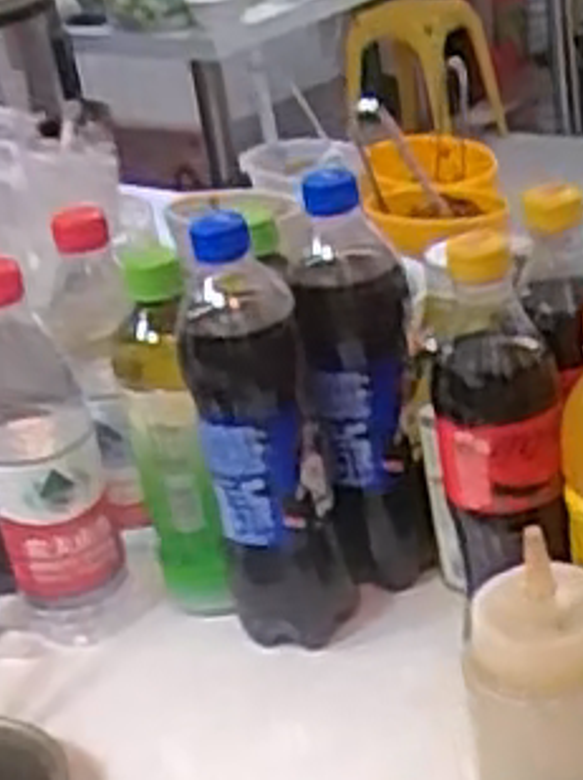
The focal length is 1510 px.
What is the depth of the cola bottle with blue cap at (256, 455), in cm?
79.6
